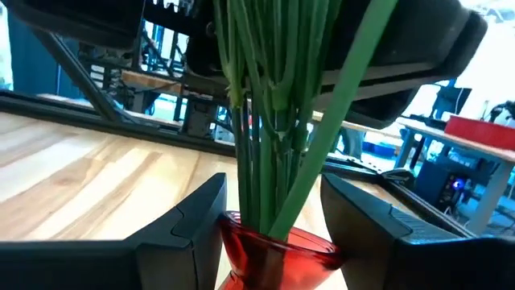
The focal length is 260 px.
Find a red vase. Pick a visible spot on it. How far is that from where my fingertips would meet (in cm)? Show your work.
Where the fingertips would meet: pixel (281, 187), depth ≈ 10.9 cm
Red vase: pixel (274, 264), depth ≈ 7.8 cm
Forward = object depth - fingertip depth = 7.8 - 10.9 = -3.1 cm
Right of the fingertips ≈ -0.5 cm
Down from the fingertips ≈ 1.8 cm
Total distance = √(forward² + right² + down²) = √((-3.1)² + (-0.5)² + 1.8²) = 3.6 cm
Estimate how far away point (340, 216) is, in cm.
8.8
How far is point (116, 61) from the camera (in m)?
1.472
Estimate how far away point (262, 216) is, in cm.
8.8
